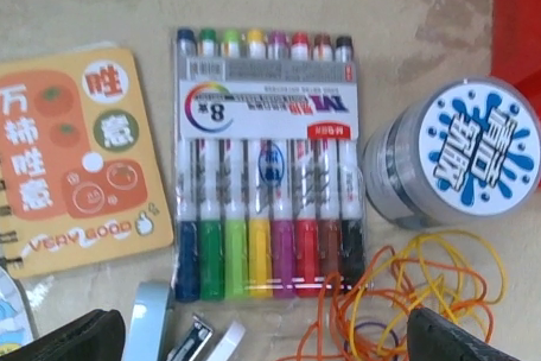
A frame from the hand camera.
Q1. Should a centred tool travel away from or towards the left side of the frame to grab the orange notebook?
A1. Towards

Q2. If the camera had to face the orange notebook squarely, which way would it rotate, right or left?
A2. Left

